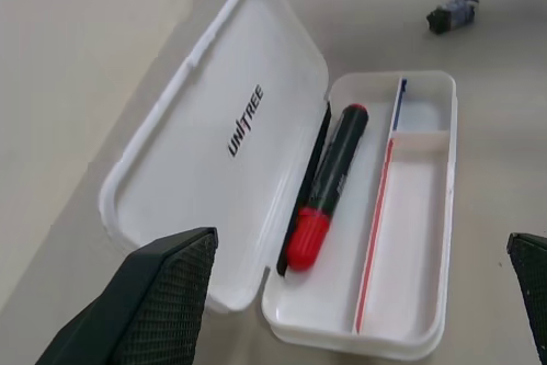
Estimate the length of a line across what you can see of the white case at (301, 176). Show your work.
Actual size ≈ 15.4 cm
Edges: (160, 99), (448, 257)
Size in the image = √((448 − 160)² + (257 − 99)²) = 328 px
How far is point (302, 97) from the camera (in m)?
0.284
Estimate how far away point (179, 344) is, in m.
0.078
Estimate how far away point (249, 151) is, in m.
0.235
